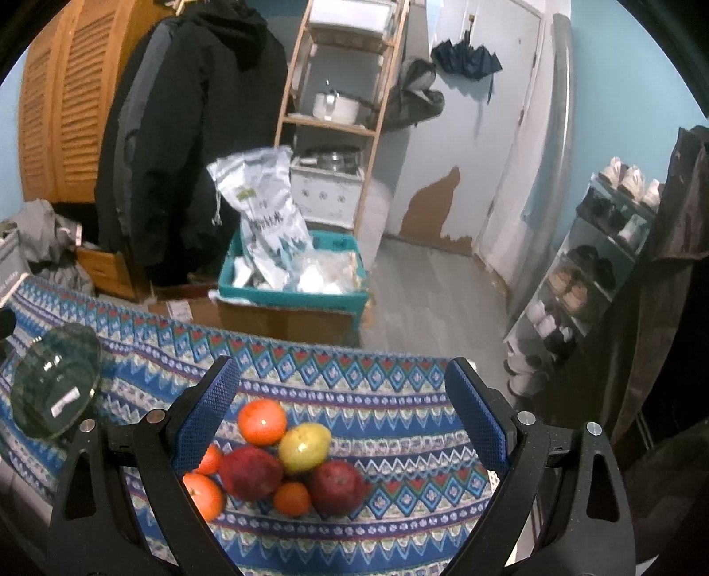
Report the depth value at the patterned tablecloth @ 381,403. about 40.2 centimeters
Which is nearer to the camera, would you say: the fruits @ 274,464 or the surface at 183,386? the fruits @ 274,464
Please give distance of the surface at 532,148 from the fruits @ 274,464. about 189.1 centimeters
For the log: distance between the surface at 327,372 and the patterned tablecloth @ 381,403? about 10.0 centimeters
